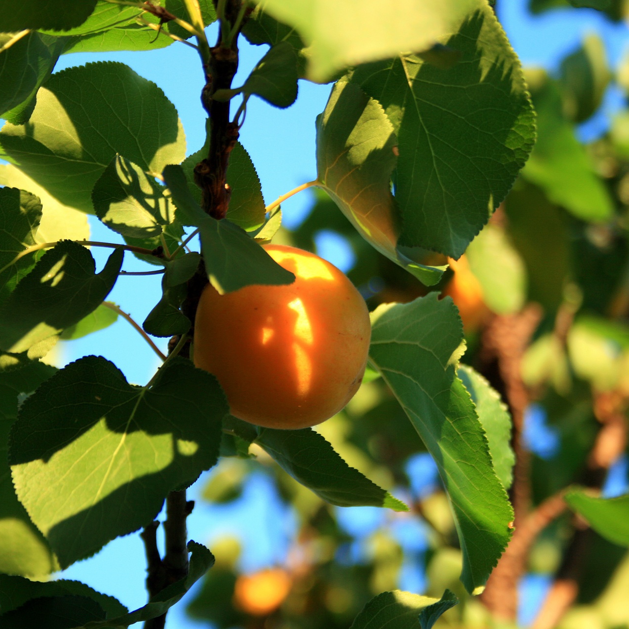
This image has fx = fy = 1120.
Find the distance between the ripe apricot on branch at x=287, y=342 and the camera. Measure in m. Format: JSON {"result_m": 0.270}
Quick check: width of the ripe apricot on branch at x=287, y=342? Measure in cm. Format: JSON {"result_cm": 4.4}
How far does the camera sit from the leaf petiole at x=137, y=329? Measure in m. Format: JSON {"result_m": 0.326}
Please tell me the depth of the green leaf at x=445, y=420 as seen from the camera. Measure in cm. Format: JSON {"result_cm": 28.7}
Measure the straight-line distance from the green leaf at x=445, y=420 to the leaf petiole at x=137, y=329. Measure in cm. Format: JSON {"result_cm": 9.5}
